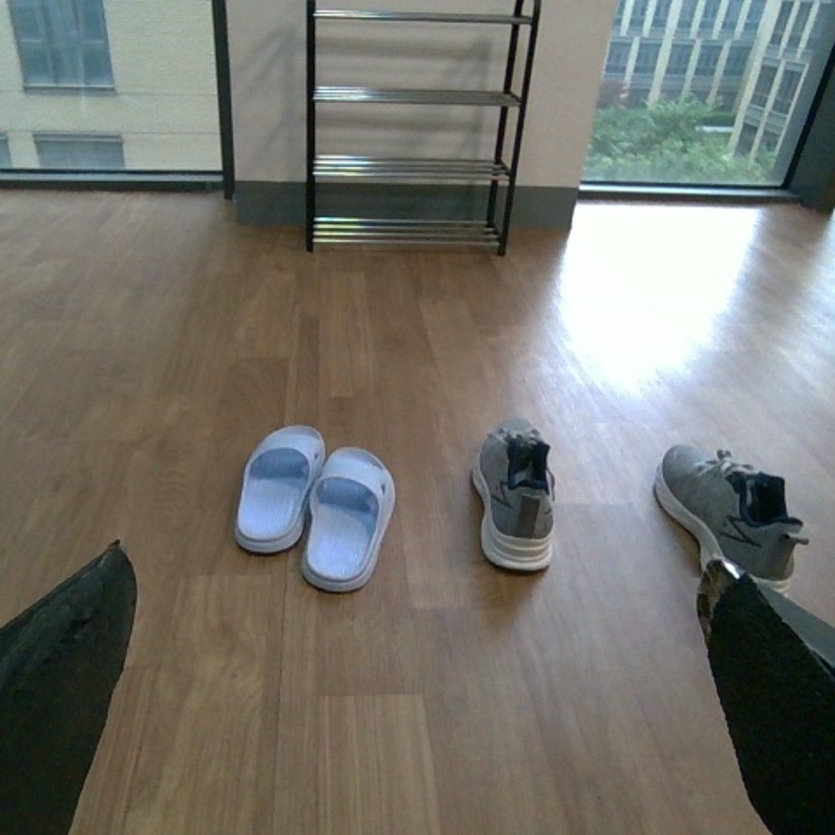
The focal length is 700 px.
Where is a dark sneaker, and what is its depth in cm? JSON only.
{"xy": [722, 500], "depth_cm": 81.9}
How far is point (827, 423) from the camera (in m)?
1.094
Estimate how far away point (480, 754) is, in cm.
61.8
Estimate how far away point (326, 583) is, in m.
0.769
